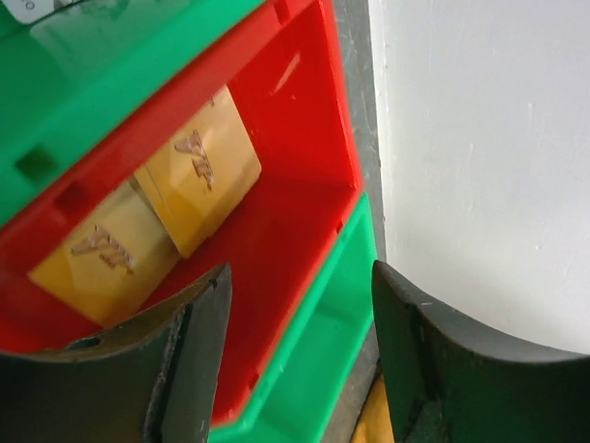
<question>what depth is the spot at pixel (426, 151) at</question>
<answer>45.8 cm.</answer>
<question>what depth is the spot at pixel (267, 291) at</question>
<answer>18.4 cm.</answer>
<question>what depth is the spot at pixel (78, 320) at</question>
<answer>16.6 cm.</answer>
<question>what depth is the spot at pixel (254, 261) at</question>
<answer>19.9 cm.</answer>
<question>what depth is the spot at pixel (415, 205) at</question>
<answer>52.4 cm.</answer>
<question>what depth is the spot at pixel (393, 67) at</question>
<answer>40.7 cm.</answer>
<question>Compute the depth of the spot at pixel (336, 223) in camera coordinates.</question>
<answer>20.4 cm.</answer>
